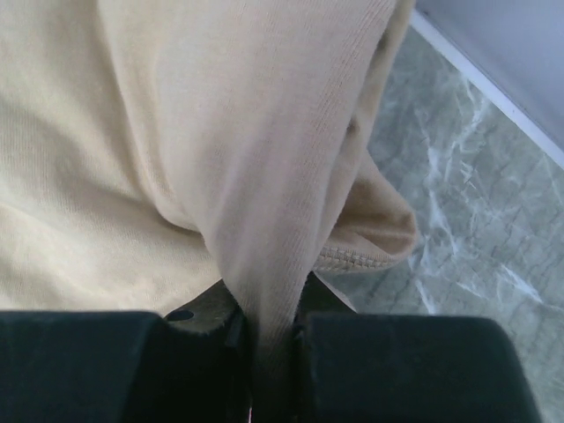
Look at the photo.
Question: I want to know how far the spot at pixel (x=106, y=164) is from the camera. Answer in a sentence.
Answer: The range from the camera to the spot at pixel (x=106, y=164) is 5.8in.

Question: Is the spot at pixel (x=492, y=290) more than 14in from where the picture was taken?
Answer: No

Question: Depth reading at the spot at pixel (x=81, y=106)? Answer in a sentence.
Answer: Measured from the camera, the spot at pixel (x=81, y=106) is 5.7in away.

